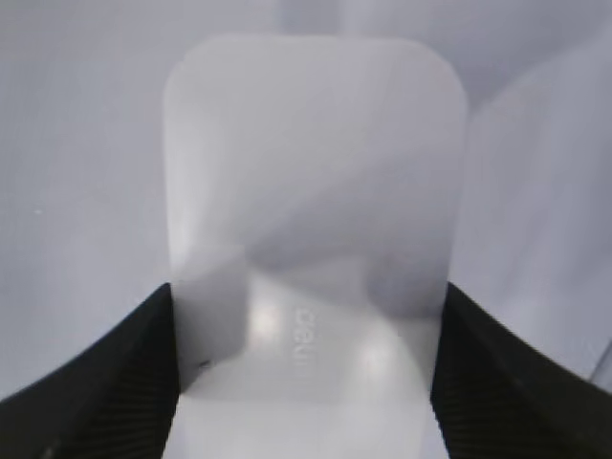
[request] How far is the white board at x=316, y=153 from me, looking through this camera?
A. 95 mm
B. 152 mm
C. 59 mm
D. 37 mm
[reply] A
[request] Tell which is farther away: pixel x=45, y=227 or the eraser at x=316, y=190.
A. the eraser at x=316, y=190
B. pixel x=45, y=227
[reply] B
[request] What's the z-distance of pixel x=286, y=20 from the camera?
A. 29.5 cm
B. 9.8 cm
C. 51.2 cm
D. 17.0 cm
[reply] D
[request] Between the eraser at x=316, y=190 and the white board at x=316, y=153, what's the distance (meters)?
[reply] 0.008 m.
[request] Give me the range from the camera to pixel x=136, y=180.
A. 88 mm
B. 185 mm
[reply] B
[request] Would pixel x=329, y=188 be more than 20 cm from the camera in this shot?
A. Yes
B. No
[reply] B
